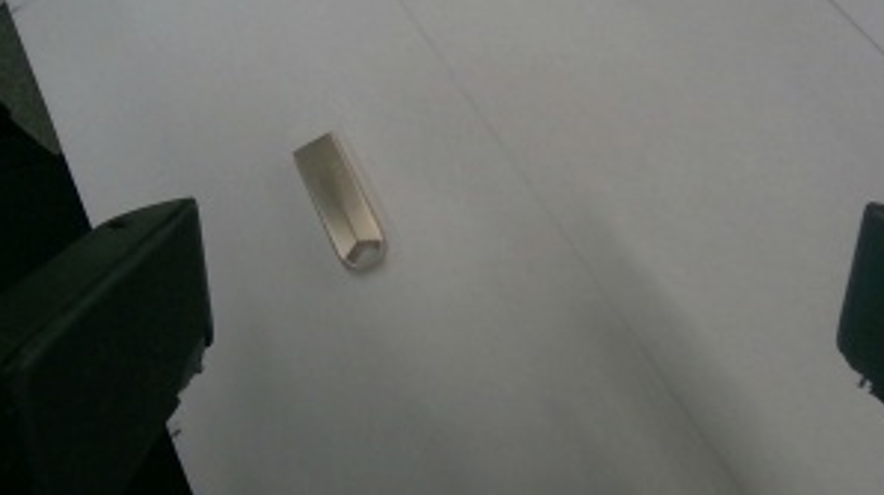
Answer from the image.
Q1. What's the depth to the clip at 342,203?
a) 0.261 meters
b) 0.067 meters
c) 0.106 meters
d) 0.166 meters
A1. d) 0.166 meters

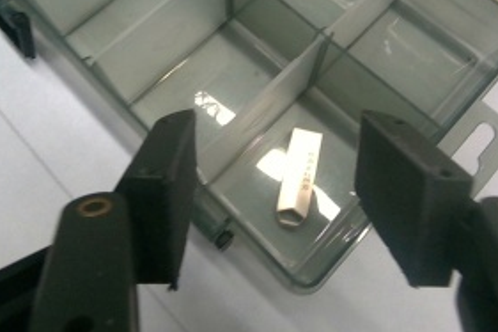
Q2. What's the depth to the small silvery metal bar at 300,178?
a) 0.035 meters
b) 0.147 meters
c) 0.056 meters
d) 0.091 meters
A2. b) 0.147 meters

